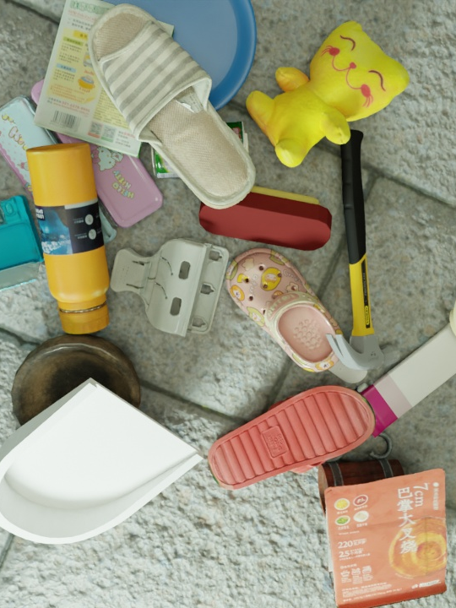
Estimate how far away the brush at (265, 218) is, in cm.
101.4
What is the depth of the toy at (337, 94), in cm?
99.0
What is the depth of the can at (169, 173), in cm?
99.4
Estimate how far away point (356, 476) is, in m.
1.06
